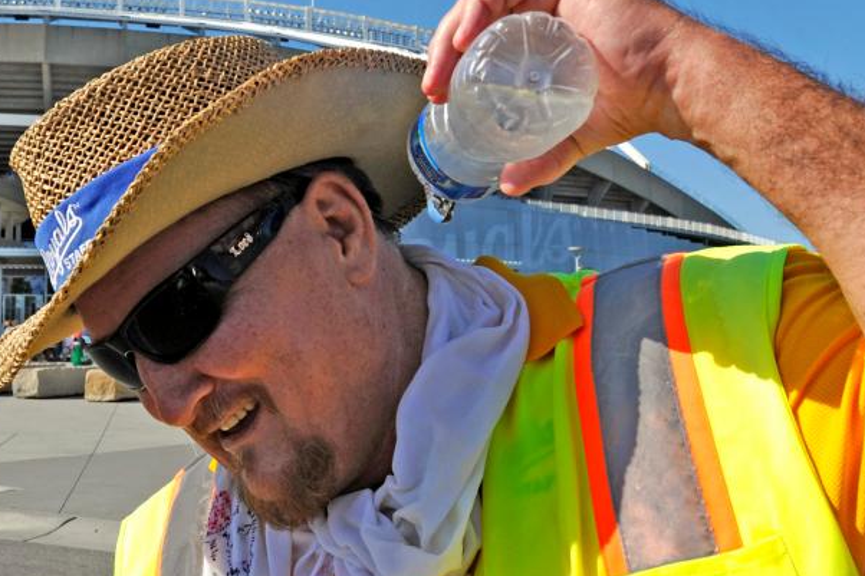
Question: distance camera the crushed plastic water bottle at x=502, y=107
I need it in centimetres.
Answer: Close to 75.1 cm.

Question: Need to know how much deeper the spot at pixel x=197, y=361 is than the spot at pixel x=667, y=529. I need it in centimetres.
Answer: That's about 11.9 cm.

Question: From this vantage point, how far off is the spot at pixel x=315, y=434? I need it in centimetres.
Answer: It's about 73.9 cm away.

